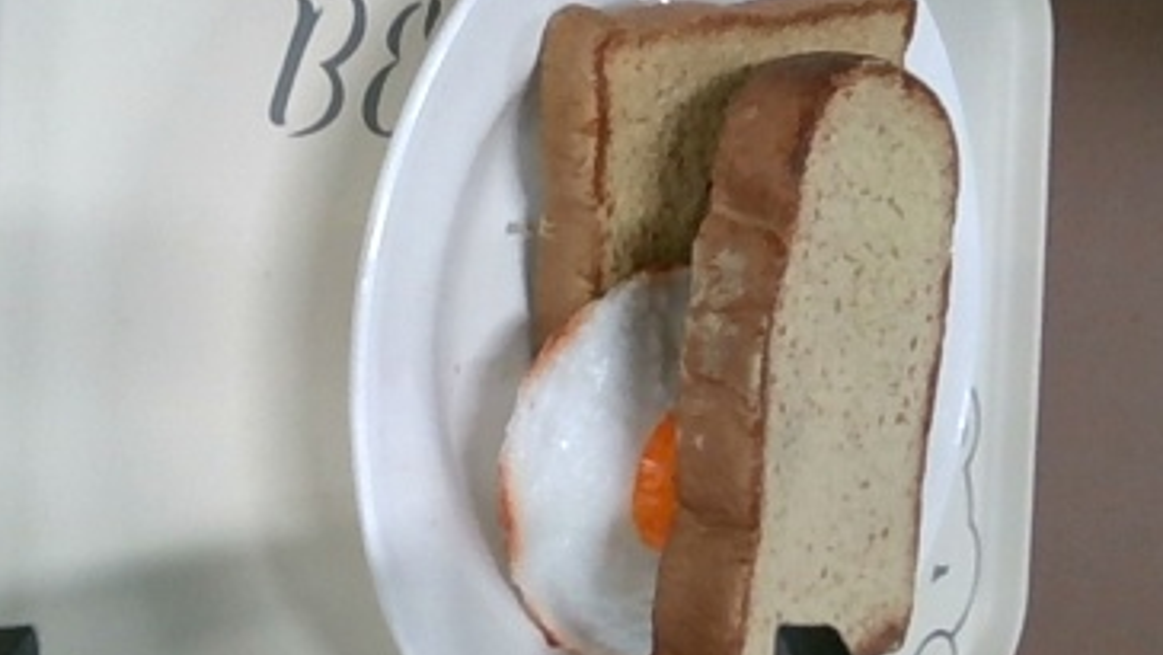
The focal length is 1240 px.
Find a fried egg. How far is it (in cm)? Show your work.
Pixel: (583, 474)
Endpoints: (577, 654), (598, 300)
Apparent size = sqrt((598 - 577)**2 + (654 - 300)**2) = 355 px
Actual size ~ 7.9 cm
Distance from the camera = focal length * actual size / apparent size = 1240 * 7.9 / 355 = 27.6 cm
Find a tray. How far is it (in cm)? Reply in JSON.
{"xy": [116, 234], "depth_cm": 21.9}
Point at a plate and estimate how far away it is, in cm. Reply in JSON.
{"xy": [452, 330], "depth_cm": 26.6}
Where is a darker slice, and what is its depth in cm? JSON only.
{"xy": [656, 113], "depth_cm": 26.1}
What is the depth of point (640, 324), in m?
0.266
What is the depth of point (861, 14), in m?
0.300
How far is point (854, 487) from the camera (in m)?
0.277
